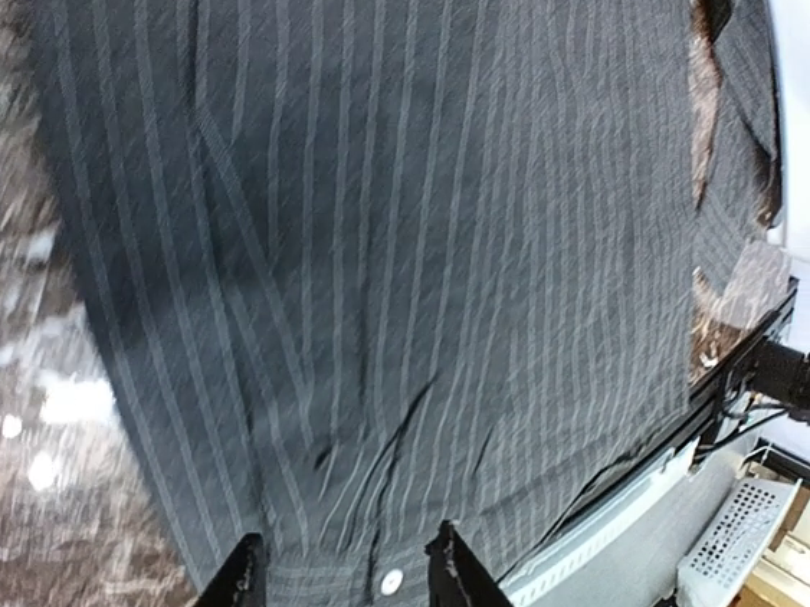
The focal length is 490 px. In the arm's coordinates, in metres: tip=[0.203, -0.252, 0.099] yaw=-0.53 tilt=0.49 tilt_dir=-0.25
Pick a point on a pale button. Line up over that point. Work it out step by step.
Pale button: pixel (390, 583)
Where the gripper would land: (238, 394)
Error right in the picture ≈ 0.060 m
Error up in the picture ≈ -0.122 m
Picture right, in the arm's axes = (cos(yaw), sin(yaw)) = (cos(-0.53), sin(-0.53)) = (0.863, -0.506)
Picture up, in the arm's axes = (-sin(yaw), cos(yaw)) = (0.506, 0.863)
Move = error right · picture right + error up · picture up = 0.060 · (0.863, -0.506) + (-0.122) · (0.506, 0.863) = (-0.010, -0.136) m
New position = tip + move = (0.203, -0.252) + (-0.010, -0.136) = (0.193, -0.388) m
Length of the move = √((-0.010)² + (-0.136)²) = 0.136 m
Lined up to begin with (within 0.02 m)? 0.136 ≥ 0.02, so no
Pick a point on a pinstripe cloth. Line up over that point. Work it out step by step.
Pinstripe cloth: pixel (374, 181)
Where the gripper would land: (238, 394)
Error right in the picture ≈ 0.053 m
Error up in the picture ≈ 0.067 m
Picture right, in the arm's axes = (cos(yaw), sin(yaw)) = (cos(-0.53), sin(-0.53)) = (0.863, -0.506)
Picture up, in the arm's axes = (-sin(yaw), cos(yaw)) = (0.506, 0.863)
Move = error right · picture right + error up · picture up = 0.053 · (0.863, -0.506) + 0.067 · (0.506, 0.863) = (0.080, 0.031) m
New position = tip + move = (0.203, -0.252) + (0.080, 0.031) = (0.283, -0.221) m
Length of the move = √(0.080² + 0.031²) = 0.086 m
Lined up to begin with (within 0.02 m)? 0.086 ≥ 0.02, so no
